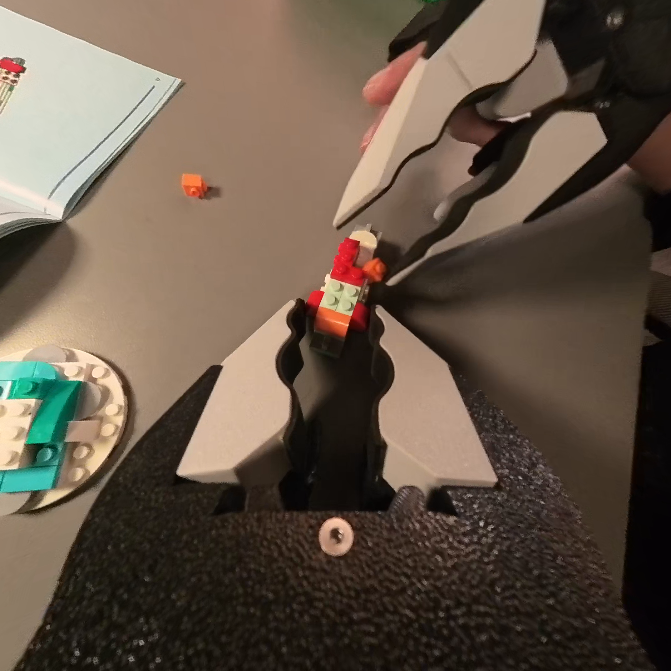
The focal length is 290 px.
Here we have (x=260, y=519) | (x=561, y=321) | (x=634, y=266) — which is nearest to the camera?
(x=260, y=519)

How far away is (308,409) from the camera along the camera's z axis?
0.140 metres

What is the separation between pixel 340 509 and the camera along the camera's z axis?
0.129 metres

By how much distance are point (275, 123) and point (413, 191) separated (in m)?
0.106

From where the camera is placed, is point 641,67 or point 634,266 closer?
point 641,67

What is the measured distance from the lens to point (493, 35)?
0.334 feet

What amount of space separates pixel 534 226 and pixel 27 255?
307 millimetres

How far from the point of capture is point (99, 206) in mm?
154

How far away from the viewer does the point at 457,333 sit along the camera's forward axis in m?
0.171

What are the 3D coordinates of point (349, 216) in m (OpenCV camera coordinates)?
(0.006, -0.053, 0.128)

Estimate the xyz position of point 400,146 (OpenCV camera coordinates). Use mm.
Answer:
(25, -74, 113)

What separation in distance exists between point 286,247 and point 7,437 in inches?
5.51

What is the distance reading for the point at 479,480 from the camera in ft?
0.206

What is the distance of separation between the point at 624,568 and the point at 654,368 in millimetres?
122

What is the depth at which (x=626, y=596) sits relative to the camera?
140 mm

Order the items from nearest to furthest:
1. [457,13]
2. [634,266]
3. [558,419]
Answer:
[457,13]
[558,419]
[634,266]

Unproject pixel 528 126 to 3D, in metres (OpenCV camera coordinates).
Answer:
(0.080, -0.087, 0.120)

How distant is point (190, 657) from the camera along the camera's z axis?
0.038 m

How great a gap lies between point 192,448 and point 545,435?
0.582 ft

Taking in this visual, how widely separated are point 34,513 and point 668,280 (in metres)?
0.576

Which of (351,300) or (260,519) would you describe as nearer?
(260,519)

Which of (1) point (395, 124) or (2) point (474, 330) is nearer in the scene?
(1) point (395, 124)

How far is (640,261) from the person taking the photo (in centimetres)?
22.1
